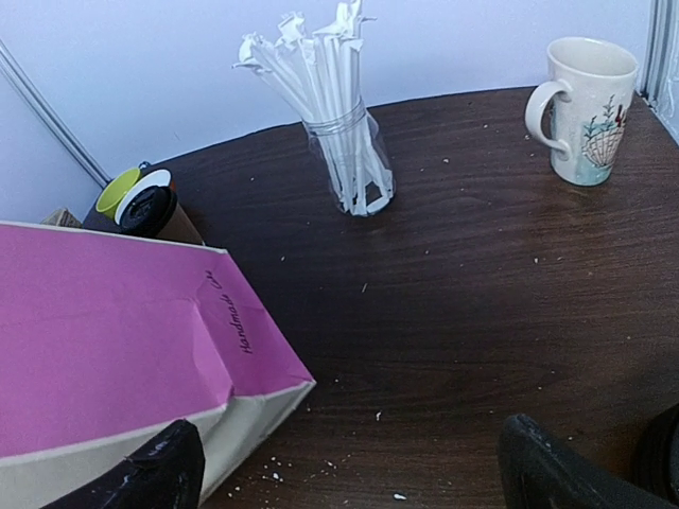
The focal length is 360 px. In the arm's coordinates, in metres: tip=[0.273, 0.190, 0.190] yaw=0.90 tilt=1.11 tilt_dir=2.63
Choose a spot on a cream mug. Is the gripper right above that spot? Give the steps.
Cream mug: pixel (588, 79)
Going straight down, the gripper lands at: (426, 473)
Gap right in the image ≈ 0.200 m
Gap up in the image ≈ 0.242 m
Image right, in the arm's axes = (cos(yaw), sin(yaw)) = (cos(0.90), sin(0.90)) = (0.622, 0.783)
Image up, in the arm's axes = (-sin(yaw), cos(yaw)) = (-0.783, 0.622)
Move = gap right × image right + gap up × image up = 0.200 × (0.622, 0.783) + 0.242 × (-0.783, 0.622) = (-0.065, 0.307) m
New position = tip + move = (0.273, 0.190) + (-0.065, 0.307) = (0.208, 0.497) m
Length of the move = √((-0.065)² + 0.307²) = 0.314 m
Lined up (within 0.02 m)? 0.314 ≥ 0.02, so no
